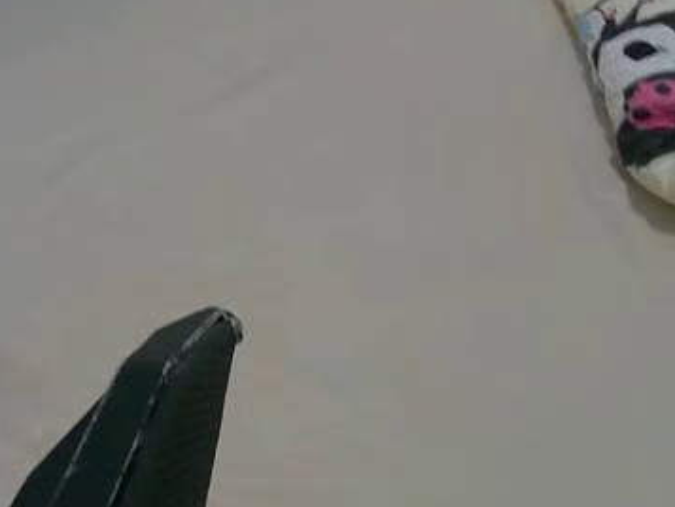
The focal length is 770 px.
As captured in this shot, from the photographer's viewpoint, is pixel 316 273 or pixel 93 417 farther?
pixel 316 273

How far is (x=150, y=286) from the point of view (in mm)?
465

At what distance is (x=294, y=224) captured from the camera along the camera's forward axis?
0.486 m

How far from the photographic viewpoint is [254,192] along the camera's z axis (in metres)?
0.521

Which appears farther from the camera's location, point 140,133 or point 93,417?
point 140,133

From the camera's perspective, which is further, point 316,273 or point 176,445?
point 316,273

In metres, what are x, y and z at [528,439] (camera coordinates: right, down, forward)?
(0.084, 0.082, 0.338)

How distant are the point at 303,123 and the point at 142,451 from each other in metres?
0.513

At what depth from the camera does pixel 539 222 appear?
0.444 meters

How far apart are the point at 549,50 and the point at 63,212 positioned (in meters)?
0.383

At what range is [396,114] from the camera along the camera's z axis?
0.563 m

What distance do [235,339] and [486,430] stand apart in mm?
256

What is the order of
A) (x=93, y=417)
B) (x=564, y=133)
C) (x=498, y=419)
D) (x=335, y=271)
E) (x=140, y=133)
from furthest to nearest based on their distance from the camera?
(x=140, y=133) → (x=564, y=133) → (x=335, y=271) → (x=498, y=419) → (x=93, y=417)

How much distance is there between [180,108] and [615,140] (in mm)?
346

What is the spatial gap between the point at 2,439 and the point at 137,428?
358 millimetres

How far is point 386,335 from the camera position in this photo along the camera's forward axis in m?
0.400

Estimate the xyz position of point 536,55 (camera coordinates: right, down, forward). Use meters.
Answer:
(0.158, -0.158, 0.595)

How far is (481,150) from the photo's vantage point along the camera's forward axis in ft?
1.671

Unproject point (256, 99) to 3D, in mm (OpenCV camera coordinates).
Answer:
(-65, -125, 623)

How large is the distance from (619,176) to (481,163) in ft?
0.291

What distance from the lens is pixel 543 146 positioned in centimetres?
49.8

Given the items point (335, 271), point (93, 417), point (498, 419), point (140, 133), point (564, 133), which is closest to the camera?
point (93, 417)

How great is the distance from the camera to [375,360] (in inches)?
15.32
